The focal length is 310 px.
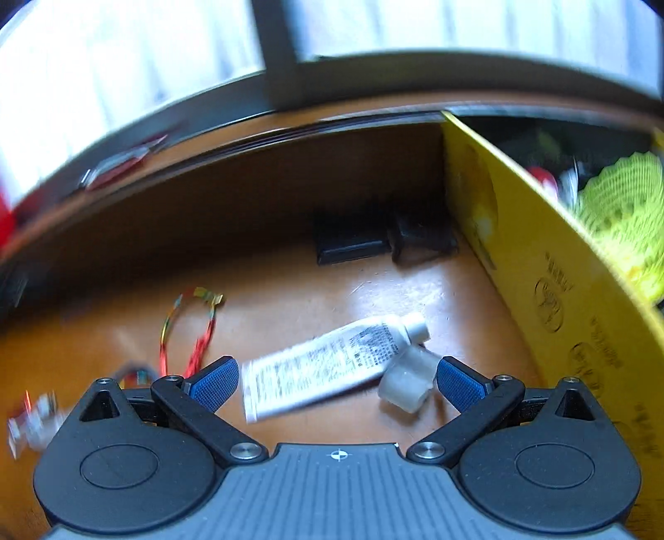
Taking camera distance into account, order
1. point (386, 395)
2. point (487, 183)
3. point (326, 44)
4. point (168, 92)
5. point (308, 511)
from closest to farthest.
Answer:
point (308, 511)
point (386, 395)
point (487, 183)
point (326, 44)
point (168, 92)

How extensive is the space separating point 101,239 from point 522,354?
0.40 meters

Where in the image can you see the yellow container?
[552,283]

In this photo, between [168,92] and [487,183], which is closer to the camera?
[487,183]

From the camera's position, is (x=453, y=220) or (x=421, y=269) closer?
(x=421, y=269)

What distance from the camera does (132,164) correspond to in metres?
0.26

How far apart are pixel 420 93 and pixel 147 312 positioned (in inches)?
13.24

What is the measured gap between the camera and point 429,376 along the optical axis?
15.3 cm

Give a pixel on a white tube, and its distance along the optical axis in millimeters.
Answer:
(332, 361), 183 millimeters

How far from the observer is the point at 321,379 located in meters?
0.18

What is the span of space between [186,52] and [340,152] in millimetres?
356

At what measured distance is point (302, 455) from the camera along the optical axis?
0.183 ft

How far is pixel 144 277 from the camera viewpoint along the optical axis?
0.28 metres

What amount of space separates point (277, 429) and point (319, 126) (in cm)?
22.3

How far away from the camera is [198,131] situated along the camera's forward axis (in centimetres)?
34.2

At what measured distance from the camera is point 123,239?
10.60 inches

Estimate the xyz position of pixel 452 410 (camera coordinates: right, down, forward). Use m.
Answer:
(0.060, 0.066, 0.148)

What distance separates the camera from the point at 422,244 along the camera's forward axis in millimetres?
238

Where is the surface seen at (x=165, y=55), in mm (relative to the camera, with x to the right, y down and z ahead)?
(-272, -364, 328)
